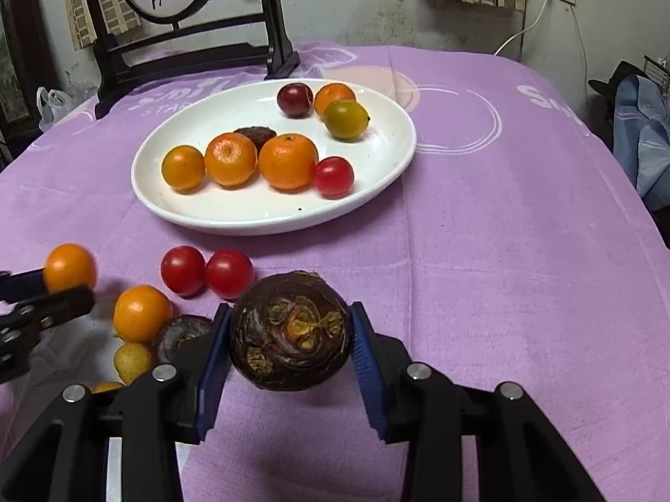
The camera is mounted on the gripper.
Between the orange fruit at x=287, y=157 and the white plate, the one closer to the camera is the orange fruit.
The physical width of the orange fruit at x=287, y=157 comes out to 4 centimeters.
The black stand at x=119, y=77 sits 50 centimeters from the camera.
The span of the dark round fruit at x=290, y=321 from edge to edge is 4 centimeters.
